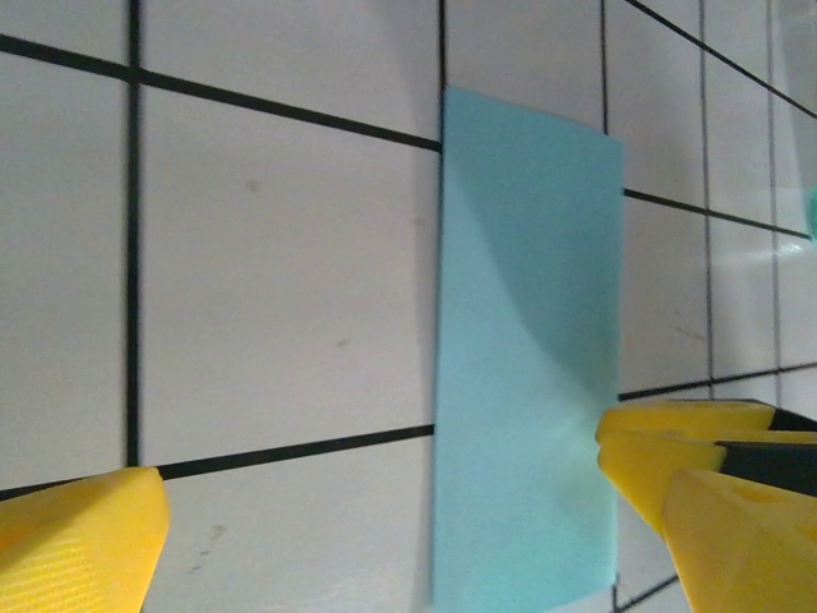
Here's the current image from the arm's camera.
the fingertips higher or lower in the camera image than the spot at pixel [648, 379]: lower
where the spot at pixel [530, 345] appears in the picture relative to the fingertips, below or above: above
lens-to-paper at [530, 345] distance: 21 cm
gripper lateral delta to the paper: 5 cm right
